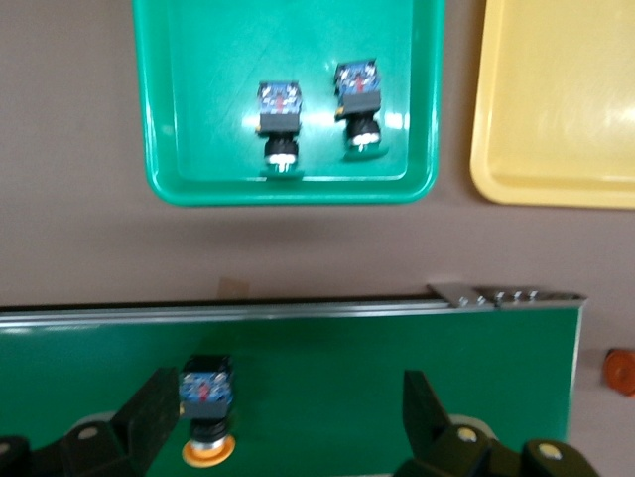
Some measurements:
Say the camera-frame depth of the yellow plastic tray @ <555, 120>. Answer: 35 centimetres
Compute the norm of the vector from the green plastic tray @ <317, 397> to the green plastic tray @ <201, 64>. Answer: 30 centimetres
